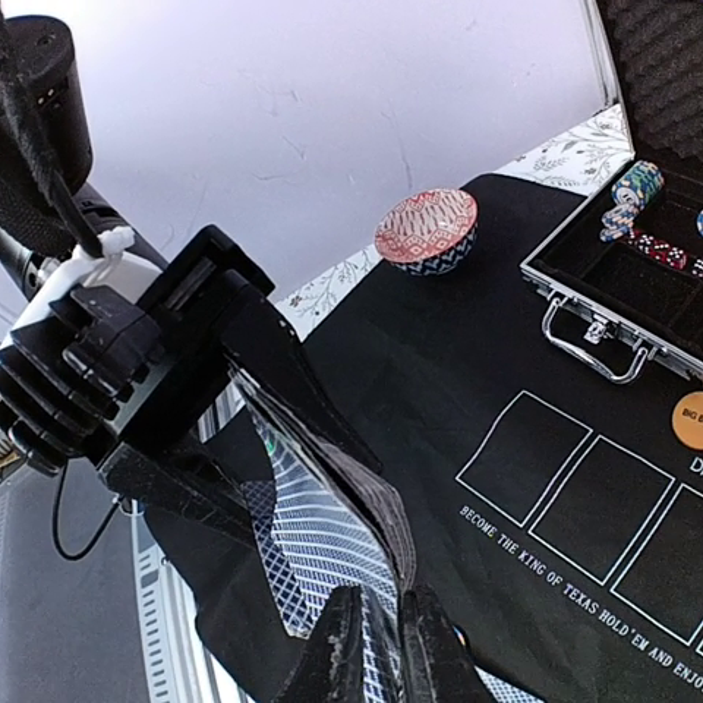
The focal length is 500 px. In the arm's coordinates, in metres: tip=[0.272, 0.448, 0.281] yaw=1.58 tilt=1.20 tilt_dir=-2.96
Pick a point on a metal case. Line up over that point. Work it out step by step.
Metal case: pixel (608, 325)
Spot straight below the gripper: (541, 665)
Error right in the picture ~ 0.107 m
Error up in the picture ~ 0.242 m
Picture right, in the arm's axes = (cos(yaw), sin(yaw)) = (cos(1.58), sin(1.58)) = (-0.009, 1.000)
Picture up, in the arm's axes = (-sin(yaw), cos(yaw)) = (-1.000, -0.009)
Move = error right * picture right + error up * picture up = 0.107 * (-0.009, 1.000) + 0.242 * (-1.000, -0.009) = (-0.243, 0.105) m
Goal = tip + move = (0.272, 0.448) + (-0.243, 0.105) = (0.029, 0.553) m
Distance to move = sqrt((-0.243)**2 + 0.105**2) = 0.265 m
Already lined up (within 0.02 m)? 0.265 >= 0.02, so no
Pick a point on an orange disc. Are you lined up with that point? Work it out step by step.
Orange disc: pixel (702, 421)
Spot straight below the gripper: (541, 665)
Error right in the picture ~ 0.155 m
Error up in the picture ~ 0.145 m
Picture right, in the arm's axes = (cos(yaw), sin(yaw)) = (cos(1.58), sin(1.58)) = (-0.009, 1.000)
Picture up, in the arm's axes = (-sin(yaw), cos(yaw)) = (-1.000, -0.009)
Move = error right * picture right + error up * picture up = 0.155 * (-0.009, 1.000) + 0.145 * (-1.000, -0.009) = (-0.146, 0.154) m
Goal = tip + move = (0.272, 0.448) + (-0.146, 0.154) = (0.126, 0.602) m
Distance to move = sqrt((-0.146)**2 + 0.154**2) = 0.212 m
Lined up (within 0.02 m)? 0.212 >= 0.02, so no
